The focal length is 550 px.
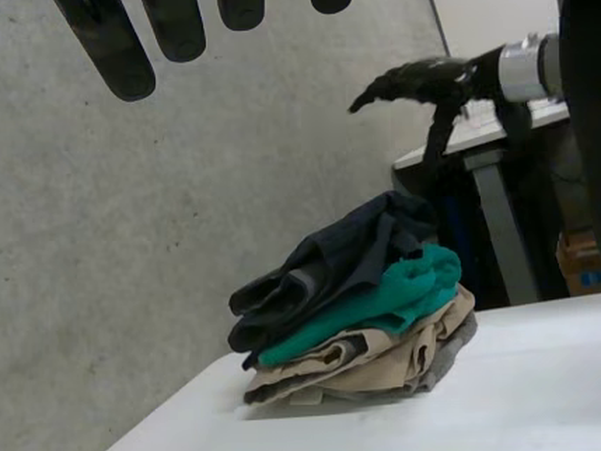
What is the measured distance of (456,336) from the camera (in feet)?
2.12

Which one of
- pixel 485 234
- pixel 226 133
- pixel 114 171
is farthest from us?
pixel 485 234

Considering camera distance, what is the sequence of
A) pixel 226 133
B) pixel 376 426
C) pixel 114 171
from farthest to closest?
pixel 226 133 > pixel 114 171 > pixel 376 426

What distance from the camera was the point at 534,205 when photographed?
6.053 feet

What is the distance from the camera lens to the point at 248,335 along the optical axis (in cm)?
66.2

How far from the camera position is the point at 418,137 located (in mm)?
2064

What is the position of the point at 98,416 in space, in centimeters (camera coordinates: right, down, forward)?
(-27.3, 26.0, 77.1)

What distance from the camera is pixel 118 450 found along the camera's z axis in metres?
0.75

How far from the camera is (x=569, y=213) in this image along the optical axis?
2034mm

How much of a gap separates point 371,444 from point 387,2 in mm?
1923

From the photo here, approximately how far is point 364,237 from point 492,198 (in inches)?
48.87

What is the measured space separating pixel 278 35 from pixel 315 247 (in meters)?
0.94

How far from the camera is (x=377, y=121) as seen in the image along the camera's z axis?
177.5 cm

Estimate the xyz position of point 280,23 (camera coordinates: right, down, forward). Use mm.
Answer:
(-48, -514, 1400)

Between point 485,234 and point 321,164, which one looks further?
point 485,234

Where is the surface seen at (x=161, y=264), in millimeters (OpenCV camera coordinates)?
(-225, 63, 920)

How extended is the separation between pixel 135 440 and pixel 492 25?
232.1 cm

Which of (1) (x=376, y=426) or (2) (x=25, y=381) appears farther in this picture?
(2) (x=25, y=381)

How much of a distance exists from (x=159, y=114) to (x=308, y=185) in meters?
0.46

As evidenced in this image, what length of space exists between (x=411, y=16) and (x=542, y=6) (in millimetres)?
582

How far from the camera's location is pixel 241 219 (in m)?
1.11

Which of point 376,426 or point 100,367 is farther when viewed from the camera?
point 100,367

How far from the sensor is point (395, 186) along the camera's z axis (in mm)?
1781
